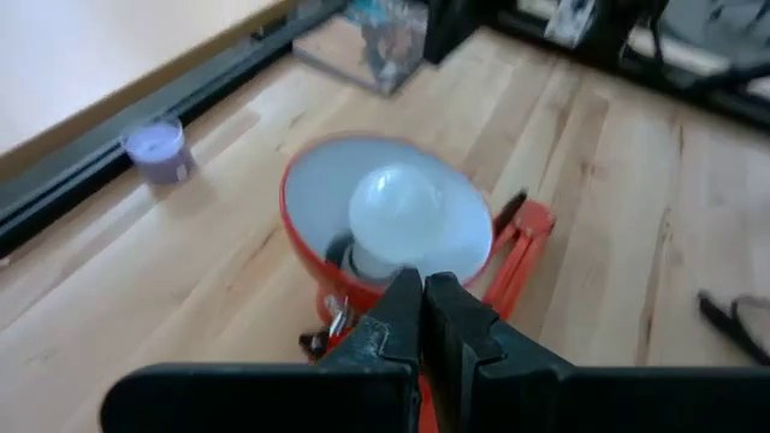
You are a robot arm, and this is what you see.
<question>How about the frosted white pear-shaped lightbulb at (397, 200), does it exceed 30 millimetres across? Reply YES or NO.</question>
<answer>YES</answer>
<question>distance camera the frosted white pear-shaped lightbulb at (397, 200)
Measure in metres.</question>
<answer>Approx. 0.213 metres</answer>
